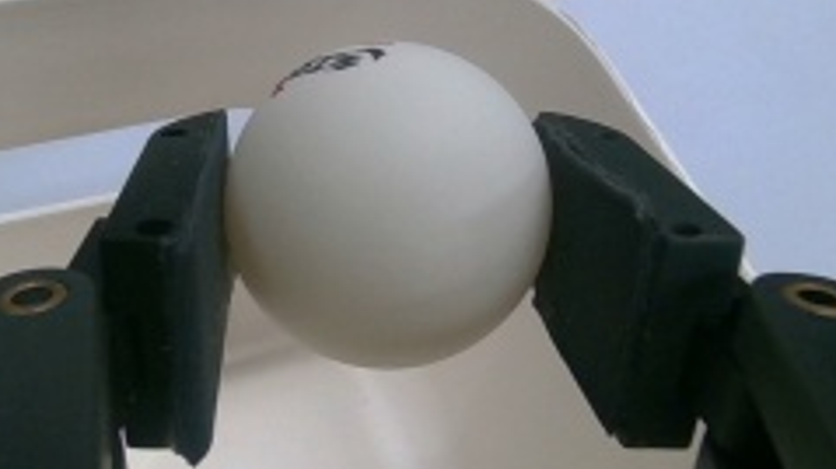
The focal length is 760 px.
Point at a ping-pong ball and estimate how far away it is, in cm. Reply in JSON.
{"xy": [386, 190], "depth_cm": 9.4}
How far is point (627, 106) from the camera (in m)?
0.128
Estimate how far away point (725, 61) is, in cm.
35.7
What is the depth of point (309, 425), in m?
0.241
